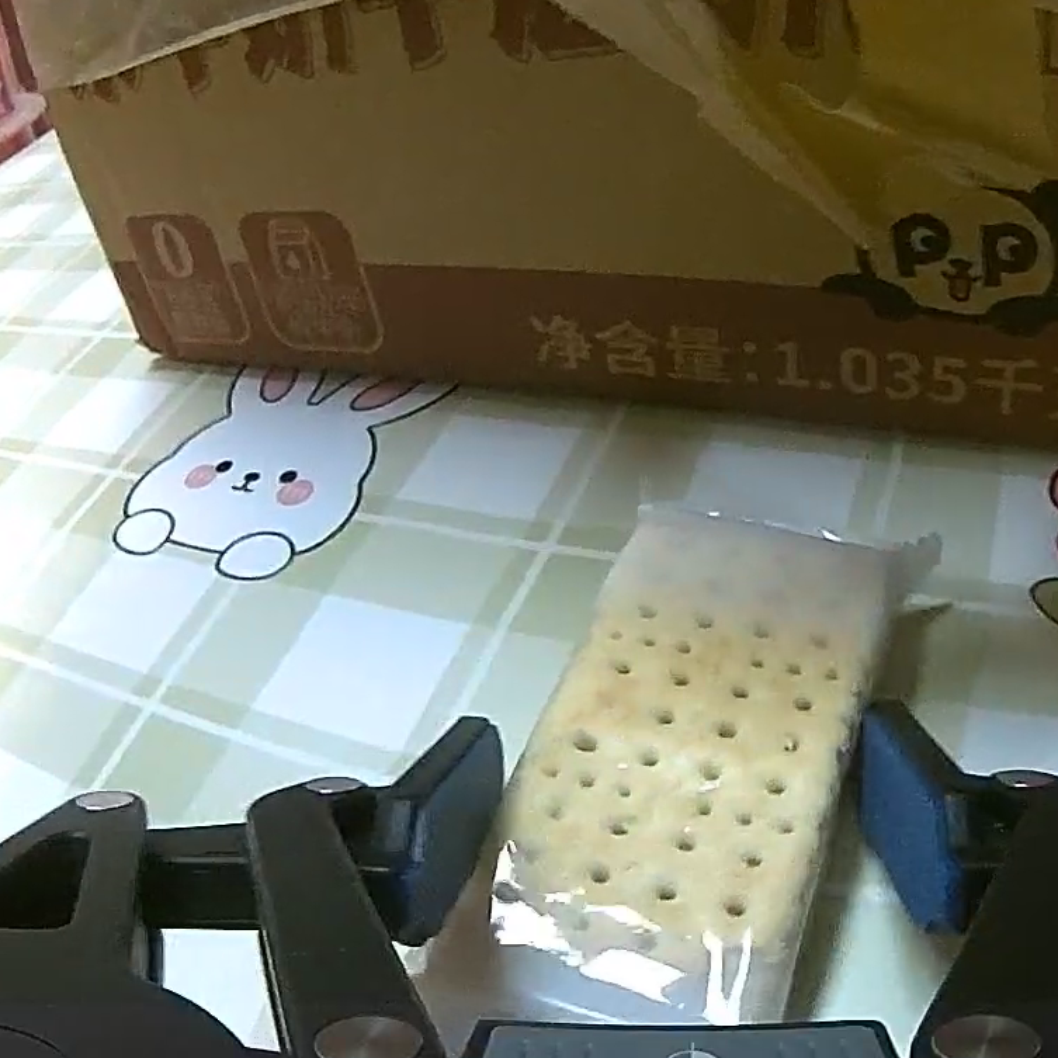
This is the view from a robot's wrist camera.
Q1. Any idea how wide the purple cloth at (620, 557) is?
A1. I don't see the purple cloth anywhere in the frame.

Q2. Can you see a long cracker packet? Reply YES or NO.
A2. YES

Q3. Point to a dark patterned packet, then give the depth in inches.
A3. I can't find the dark patterned packet in this picture.

